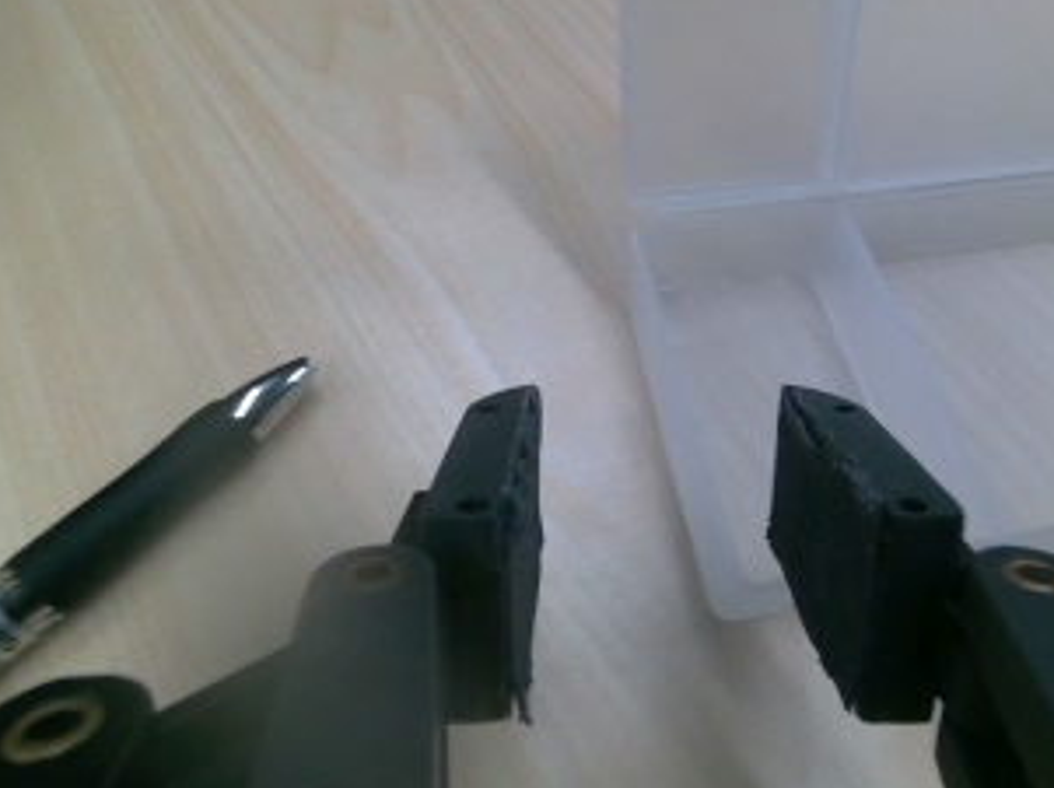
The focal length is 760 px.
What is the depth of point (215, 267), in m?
0.157
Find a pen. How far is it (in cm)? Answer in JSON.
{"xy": [8, 607], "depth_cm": 11.1}
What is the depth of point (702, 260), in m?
0.160
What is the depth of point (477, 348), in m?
0.149
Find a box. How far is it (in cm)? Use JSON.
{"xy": [985, 183], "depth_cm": 16.2}
